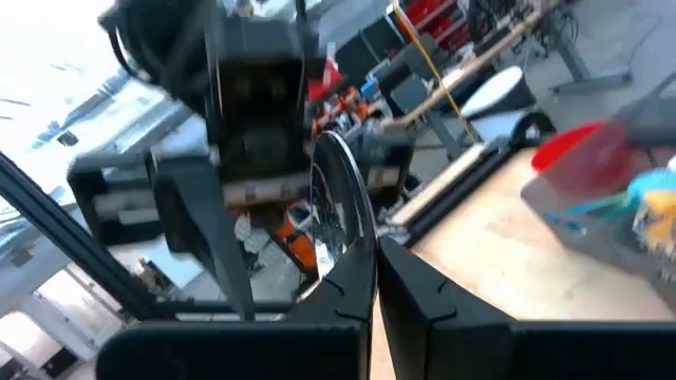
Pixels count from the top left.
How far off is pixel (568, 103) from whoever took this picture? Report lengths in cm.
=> 267.7 centimeters
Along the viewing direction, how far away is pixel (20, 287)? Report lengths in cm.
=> 424.6 centimeters
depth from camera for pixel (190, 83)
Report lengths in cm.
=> 20.9 centimeters
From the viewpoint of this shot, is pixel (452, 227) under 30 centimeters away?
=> no
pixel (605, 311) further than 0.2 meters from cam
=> yes
